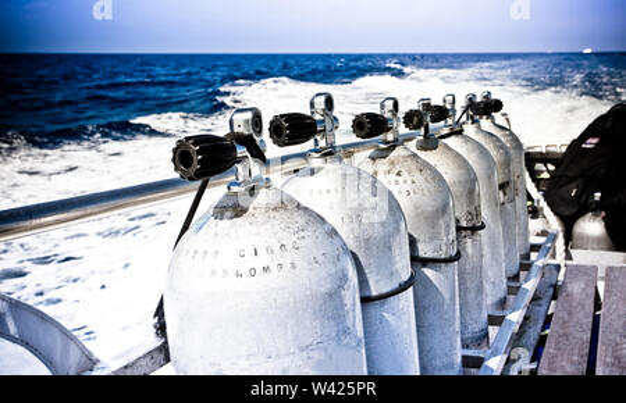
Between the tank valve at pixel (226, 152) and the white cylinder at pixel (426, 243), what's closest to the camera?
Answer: the tank valve
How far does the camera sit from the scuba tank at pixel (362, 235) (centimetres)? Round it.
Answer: roughly 114 centimetres
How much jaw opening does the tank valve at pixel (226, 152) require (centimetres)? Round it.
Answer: roughly 10 centimetres
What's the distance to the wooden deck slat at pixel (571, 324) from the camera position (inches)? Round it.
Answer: roughly 73 inches
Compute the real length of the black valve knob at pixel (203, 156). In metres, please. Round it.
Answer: roughly 0.07 metres
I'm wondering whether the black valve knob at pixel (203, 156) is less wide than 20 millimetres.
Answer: no
